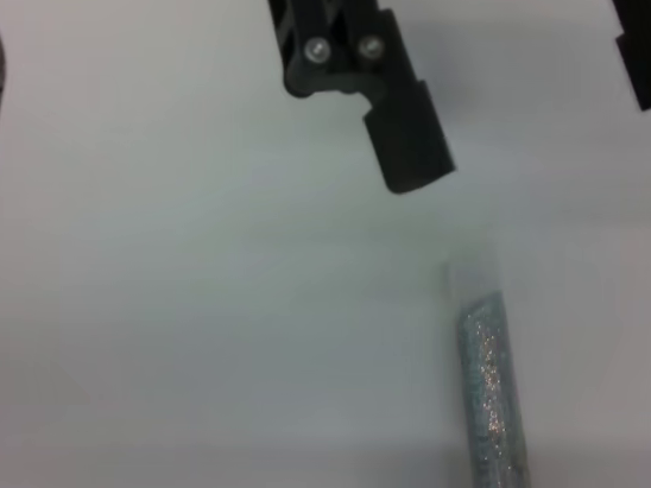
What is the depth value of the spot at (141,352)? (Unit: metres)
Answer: around 0.222m
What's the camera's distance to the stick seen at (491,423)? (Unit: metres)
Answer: around 0.205m
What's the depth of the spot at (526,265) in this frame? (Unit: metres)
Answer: around 0.223m
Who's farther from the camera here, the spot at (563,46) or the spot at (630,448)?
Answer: the spot at (563,46)
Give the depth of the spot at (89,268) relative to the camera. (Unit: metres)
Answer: around 0.233m
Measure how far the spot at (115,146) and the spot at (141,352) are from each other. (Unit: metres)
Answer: around 0.073m
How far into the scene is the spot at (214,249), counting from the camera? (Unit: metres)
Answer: around 0.232m
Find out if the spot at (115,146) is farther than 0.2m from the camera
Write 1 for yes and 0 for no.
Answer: 1
